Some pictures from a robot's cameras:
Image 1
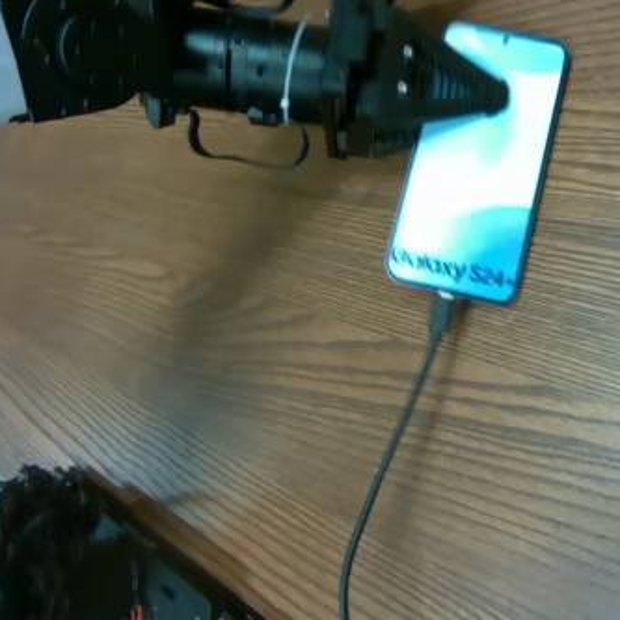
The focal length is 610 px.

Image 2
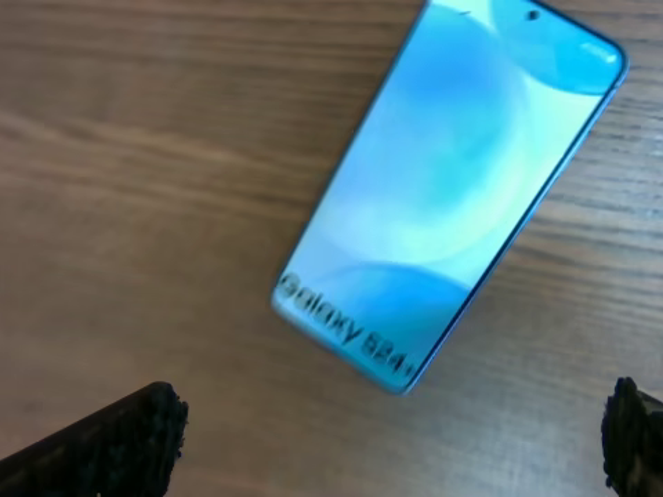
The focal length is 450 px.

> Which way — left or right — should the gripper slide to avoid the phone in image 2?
Left.
